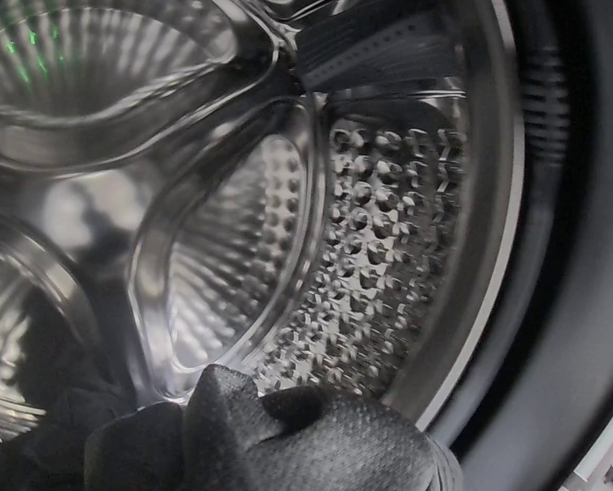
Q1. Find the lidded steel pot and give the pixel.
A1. Not in frame

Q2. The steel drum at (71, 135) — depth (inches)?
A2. 5.9 inches

